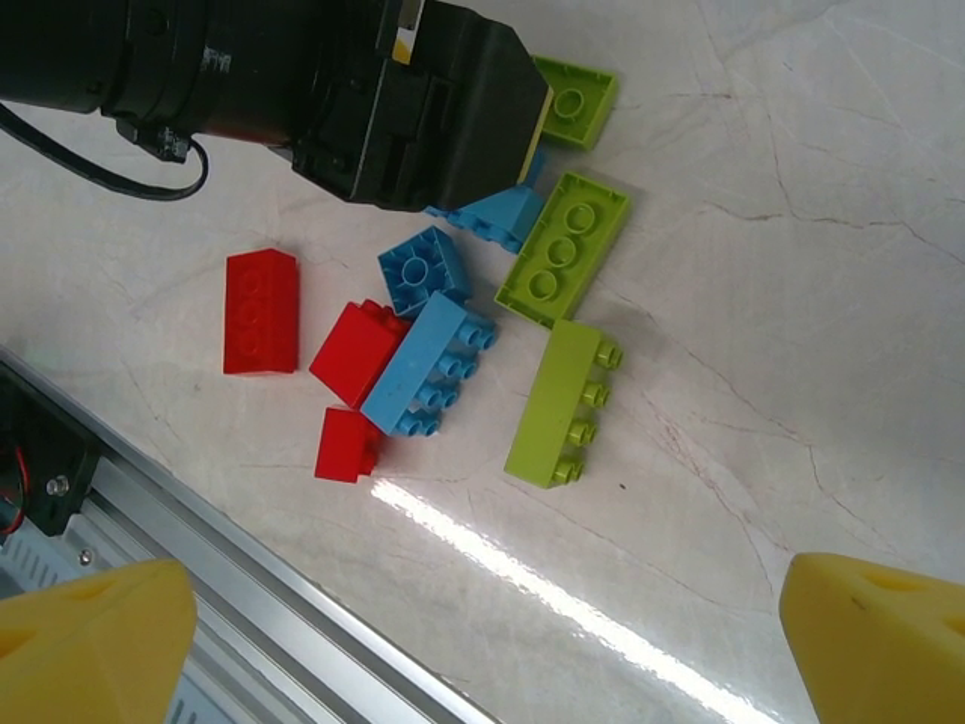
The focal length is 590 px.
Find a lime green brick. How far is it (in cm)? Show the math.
Pixel: (570, 388)
Opposite edges: (538, 484), (593, 328)
Size in the image = sqrt((593 - 538)^2 + (484 - 328)^2) = 165 px
Actual size ≈ 6.3 cm
Depth = focal length * actual size / size in the image = 590 * 6.3 / 165 = 22.5 cm
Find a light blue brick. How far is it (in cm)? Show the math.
Pixel: (438, 358)
Opposite edges: (390, 434), (468, 310)
Size in the image = sqrt((468 - 390)^2 + (434 - 310)^2) = 146 px
Actual size ≈ 6.2 cm
Depth = focal length * actual size / size in the image = 590 * 6.2 / 146 = 25.1 cm
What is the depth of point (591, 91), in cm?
25.4
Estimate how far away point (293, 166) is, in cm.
19.3
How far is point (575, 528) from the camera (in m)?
0.25
